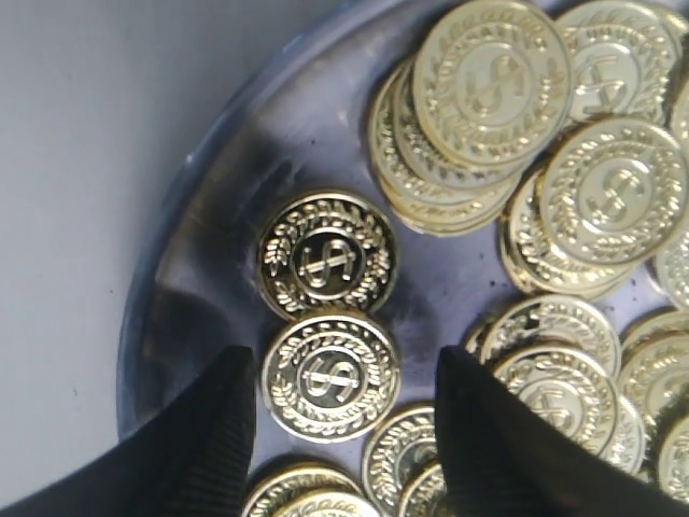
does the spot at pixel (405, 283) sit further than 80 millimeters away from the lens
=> yes
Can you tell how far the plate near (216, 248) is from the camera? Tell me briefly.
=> The plate near (216, 248) sits 121 millimeters from the camera.
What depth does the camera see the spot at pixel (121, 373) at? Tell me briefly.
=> In this image, the depth of the spot at pixel (121, 373) is roughly 120 millimeters.
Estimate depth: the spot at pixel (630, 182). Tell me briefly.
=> The camera sees the spot at pixel (630, 182) at a depth of 117 millimeters.
